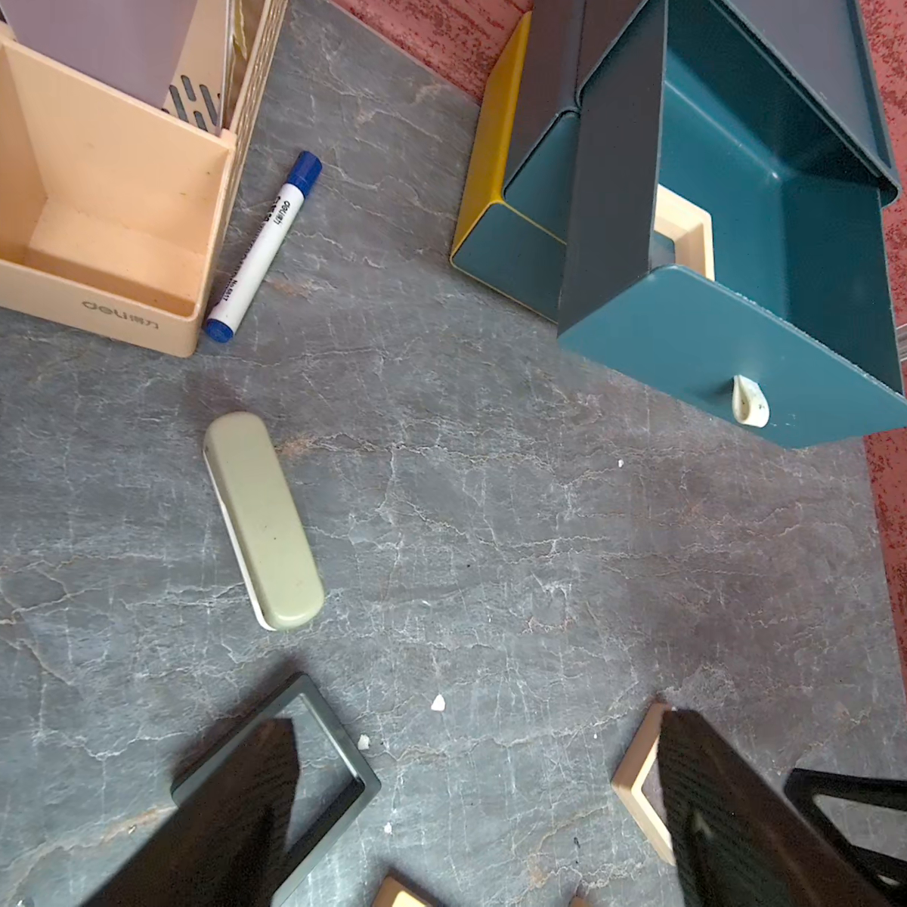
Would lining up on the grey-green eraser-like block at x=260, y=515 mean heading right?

no

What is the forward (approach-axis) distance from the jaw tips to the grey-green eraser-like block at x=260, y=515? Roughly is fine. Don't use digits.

one hundred forty-seven millimetres

